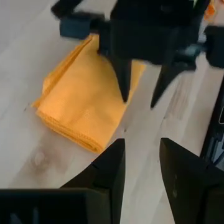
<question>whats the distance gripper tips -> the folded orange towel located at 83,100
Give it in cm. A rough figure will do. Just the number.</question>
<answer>15</answer>
